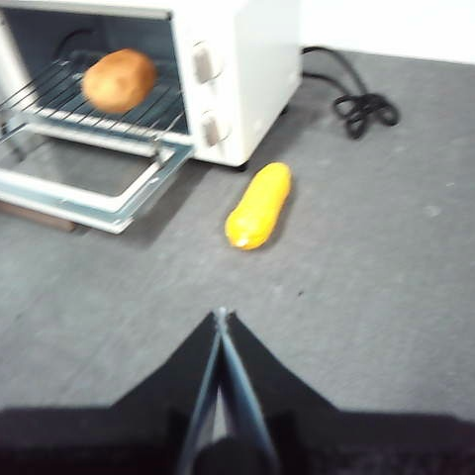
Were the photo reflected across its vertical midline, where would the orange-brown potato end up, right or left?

right

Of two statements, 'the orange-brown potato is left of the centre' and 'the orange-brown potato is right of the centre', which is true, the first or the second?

the first

